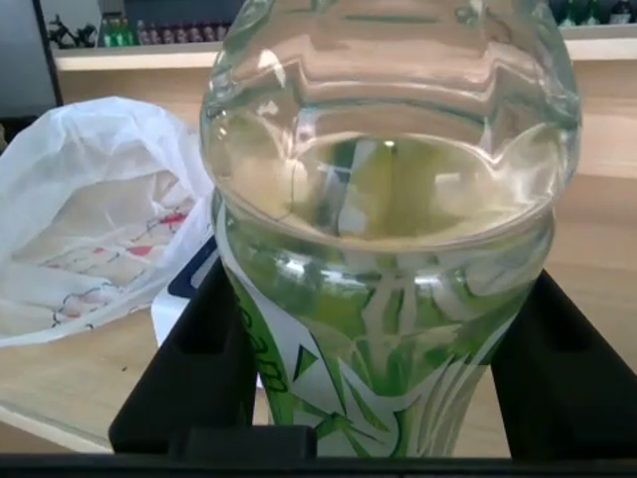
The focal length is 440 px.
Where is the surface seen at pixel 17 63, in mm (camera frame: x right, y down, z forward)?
(-454, -267, 673)

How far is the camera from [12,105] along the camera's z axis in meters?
0.693

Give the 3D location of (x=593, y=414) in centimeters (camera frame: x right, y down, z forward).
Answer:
(4.2, 2.7, 6.3)

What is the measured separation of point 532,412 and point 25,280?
492 millimetres

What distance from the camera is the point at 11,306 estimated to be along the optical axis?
40.1cm

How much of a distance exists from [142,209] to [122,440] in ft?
1.797

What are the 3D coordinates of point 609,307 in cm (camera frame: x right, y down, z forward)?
(23.0, 5.4, 33.0)

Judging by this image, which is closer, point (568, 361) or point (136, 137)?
point (568, 361)

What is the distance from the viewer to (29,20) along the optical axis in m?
0.652

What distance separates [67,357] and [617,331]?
16.48 inches

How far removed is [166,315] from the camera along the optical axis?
0.296 metres

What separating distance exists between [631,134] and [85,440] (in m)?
0.614

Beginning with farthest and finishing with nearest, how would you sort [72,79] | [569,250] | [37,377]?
[72,79], [569,250], [37,377]

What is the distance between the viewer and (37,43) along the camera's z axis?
0.659 metres

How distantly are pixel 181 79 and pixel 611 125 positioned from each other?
62.7 cm

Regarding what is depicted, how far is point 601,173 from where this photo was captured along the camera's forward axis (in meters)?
0.534

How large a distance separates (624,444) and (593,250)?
400 mm

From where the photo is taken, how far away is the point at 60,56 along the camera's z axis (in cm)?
67.3

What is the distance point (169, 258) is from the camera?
428 mm

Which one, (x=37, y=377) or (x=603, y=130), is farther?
(x=603, y=130)

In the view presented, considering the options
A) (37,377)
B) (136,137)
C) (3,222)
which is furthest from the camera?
(136,137)

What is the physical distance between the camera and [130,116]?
1.726ft

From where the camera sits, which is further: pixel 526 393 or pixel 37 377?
pixel 37 377
